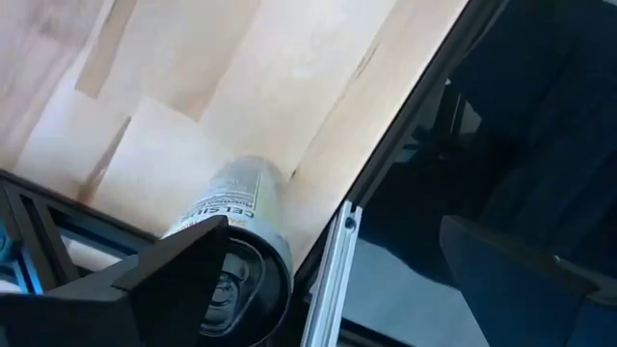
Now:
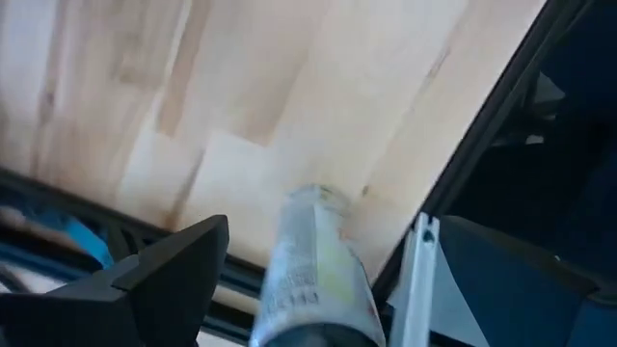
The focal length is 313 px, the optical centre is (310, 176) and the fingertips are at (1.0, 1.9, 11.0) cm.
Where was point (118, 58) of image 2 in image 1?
[41, 6]
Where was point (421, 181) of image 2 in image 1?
[346, 171]
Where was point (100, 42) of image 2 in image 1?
out of view
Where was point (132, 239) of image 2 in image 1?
[33, 206]
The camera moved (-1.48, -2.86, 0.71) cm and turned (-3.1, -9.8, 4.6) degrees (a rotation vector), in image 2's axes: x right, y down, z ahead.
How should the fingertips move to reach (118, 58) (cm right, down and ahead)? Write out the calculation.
In image 1: (41, 6)
Lens distortion: small
Corrected for the turn = (41, 6) rotated by (3.1, 9.8, -4.6) degrees = (106, 24)
Disparity in y = 24 - 58 = -34 px
Pixels from centre = 24 - 176 = -152 px
Depth = (focal length * move down - pixels from centre * move ahead) / disparity = (313 * (-2.86) - (-152) * 0.71) / (-34) = (-895.18 - (-107.92)) / (-34) = -787.26 / (-34) = 23.2 cm
Right of the camera ≈ -14.5 cm
Down from the camera ≈ -8.8 cm
Offset = (right, down, depth) - fingertips = (-14.5, -8.8, 23.2) - (1.0, 1.9, 11.0) = (-15.5, -10.7, 12.2) cm
Would the fingertips close on that exact spot? no
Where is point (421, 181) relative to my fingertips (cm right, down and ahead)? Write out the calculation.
In image 1: (346, 171)
Lens distortion: small
Corrected for the turn = (346, 171) rotated by (3.1, 9.8, -4.6) degrees = (401, 148)
Disparity in y = 148 - 181 = -33 px
Pixels from centre = 148 - 176 = -28 px
Depth = (focal length * move down - pixels from centre * move ahead) / disparity = (313 * (-2.86) - (-28) * 0.71) / (-33) = (-895.18 - (-19.88)) / (-33) = -875.3 / (-33) = 26.5 cm
Right of the camera = (x - centre x) * depth / focal length = (421 - 310) * 26.5 / 313 = 9.4 cm
Down from the camera = (y - centre y) * depth / focal length = (181 - 176) * 26.5 / 313 = 0.4 cm
Offset = (right, down, depth) - fingertips = (9.4, 0.4, 26.5) - (1.0, 1.9, 11.0) = (8.4, -1.5, 15.5) cm
Would the fingertips close on that exact spot? no
